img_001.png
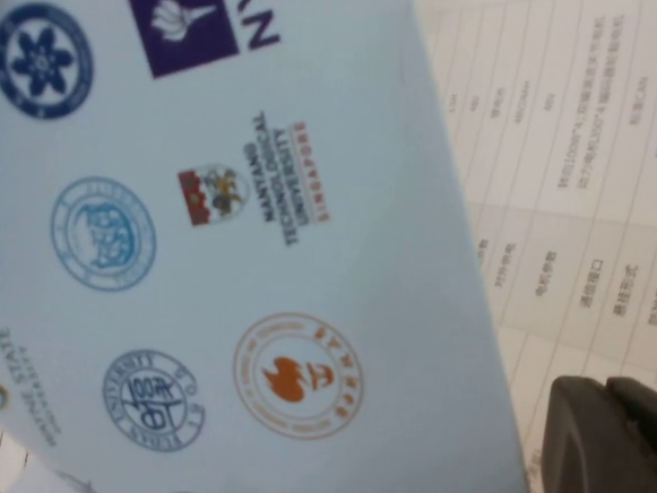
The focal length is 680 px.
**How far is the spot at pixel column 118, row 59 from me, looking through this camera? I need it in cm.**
9.7

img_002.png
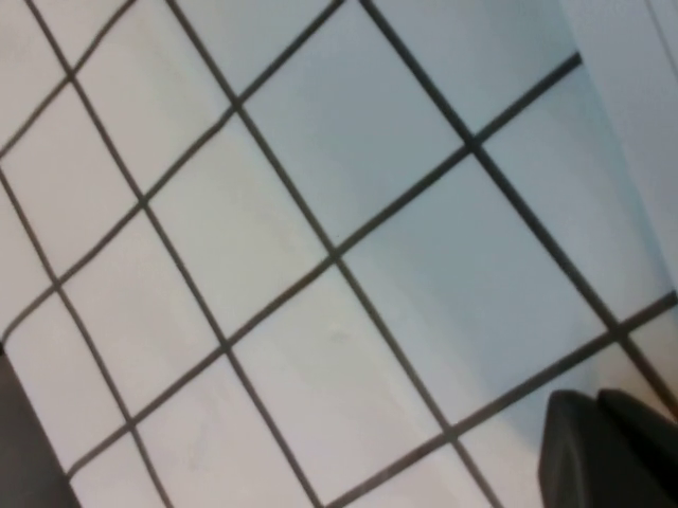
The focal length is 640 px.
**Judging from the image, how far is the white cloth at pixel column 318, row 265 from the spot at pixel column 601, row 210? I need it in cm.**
7.0

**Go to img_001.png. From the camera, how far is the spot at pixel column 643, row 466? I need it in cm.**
8.2

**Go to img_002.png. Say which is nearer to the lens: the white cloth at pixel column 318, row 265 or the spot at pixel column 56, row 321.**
white cloth at pixel column 318, row 265

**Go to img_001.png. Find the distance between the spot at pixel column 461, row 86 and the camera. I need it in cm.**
23.0

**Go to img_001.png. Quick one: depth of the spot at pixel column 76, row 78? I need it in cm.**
9.9

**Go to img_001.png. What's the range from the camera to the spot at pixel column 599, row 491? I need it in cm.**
7.7

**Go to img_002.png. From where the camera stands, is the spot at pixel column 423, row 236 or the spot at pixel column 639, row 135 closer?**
spot at pixel column 639, row 135

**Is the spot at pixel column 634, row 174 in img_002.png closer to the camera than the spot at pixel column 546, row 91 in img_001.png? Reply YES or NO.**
YES

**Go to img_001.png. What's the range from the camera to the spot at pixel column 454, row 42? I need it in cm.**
23.9

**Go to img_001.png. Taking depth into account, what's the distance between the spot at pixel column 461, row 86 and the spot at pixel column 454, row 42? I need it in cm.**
1.9

